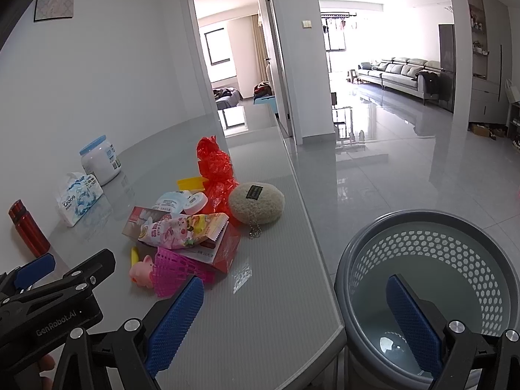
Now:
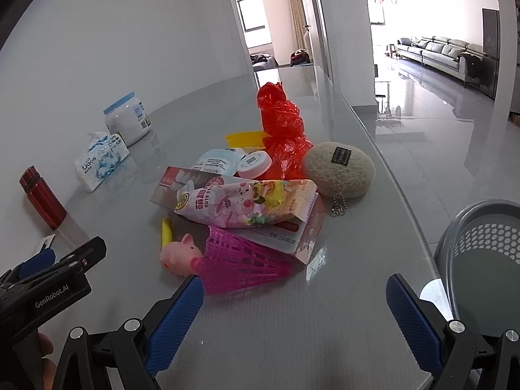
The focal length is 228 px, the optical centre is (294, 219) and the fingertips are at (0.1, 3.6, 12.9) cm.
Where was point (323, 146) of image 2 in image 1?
[242, 186]
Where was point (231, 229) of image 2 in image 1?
[174, 250]
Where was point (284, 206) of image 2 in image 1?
[204, 232]
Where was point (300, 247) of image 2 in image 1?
[216, 259]
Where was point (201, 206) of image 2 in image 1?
[155, 235]
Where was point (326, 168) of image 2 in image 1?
[242, 203]
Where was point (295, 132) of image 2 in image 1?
[225, 175]
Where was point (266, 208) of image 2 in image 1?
[194, 234]
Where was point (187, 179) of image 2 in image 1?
[148, 216]
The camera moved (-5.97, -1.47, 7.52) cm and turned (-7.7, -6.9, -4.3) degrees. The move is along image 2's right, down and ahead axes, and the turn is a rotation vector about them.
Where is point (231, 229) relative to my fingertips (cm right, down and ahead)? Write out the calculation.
Same point in image 1: (174, 250)
Lens distortion: too large to triangulate
Depth by eye: about 17.9 cm
Right of the camera: about -5.1 cm
Down from the camera: about 0.8 cm
From the fingertips = (right, down, depth) - fingertips = (-5.1, 0.8, 17.9) - (0.1, 3.6, 12.9) = (-5.2, -2.8, 5.0) cm
Between the fingers? no
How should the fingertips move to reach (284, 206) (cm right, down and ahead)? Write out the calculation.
Same point in image 1: (204, 232)
Lens distortion: too large to triangulate
Depth by eye: about 15.8 cm
Right of the camera = (x - centre x) * depth / focal length = (284 - 294) * 15.8 / 228 = -0.7 cm
Down from the camera = (y - centre y) * depth / focal length = (206 - 219) * 15.8 / 228 = -0.9 cm
From the fingertips = (right, down, depth) - fingertips = (-0.7, -0.9, 15.8) - (0.1, 3.6, 12.9) = (-0.8, -4.5, 2.9) cm
Between the fingers? no
